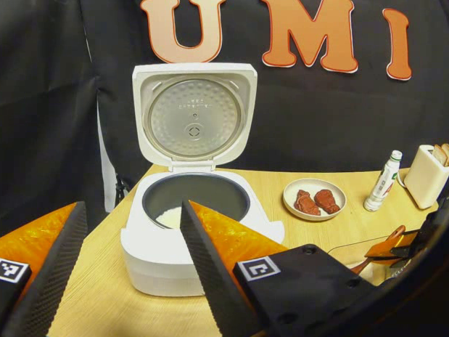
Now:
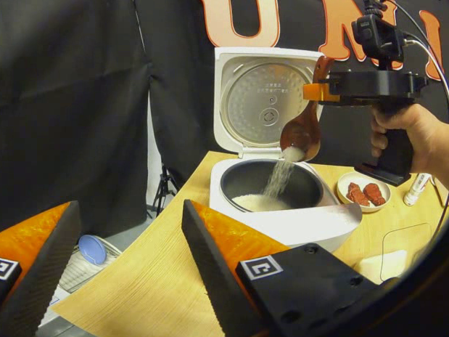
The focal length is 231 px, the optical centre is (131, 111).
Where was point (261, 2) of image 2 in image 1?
[204, 11]
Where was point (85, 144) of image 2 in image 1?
[32, 157]
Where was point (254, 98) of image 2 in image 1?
[176, 114]
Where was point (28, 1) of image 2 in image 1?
out of view
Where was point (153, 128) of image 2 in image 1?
[103, 139]
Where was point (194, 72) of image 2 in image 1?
hidden
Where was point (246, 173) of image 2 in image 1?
[172, 187]
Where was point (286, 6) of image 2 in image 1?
[229, 15]
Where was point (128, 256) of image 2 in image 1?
hidden
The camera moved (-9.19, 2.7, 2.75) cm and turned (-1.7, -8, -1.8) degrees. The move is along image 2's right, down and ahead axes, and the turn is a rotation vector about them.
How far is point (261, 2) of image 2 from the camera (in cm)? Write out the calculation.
Match in image 1: (204, 11)
Lens distortion: too large to triangulate
Depth ≈ 65.8 cm
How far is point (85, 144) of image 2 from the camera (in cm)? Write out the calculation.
Match in image 1: (32, 157)
Lens distortion: too large to triangulate
Depth ≈ 78.6 cm
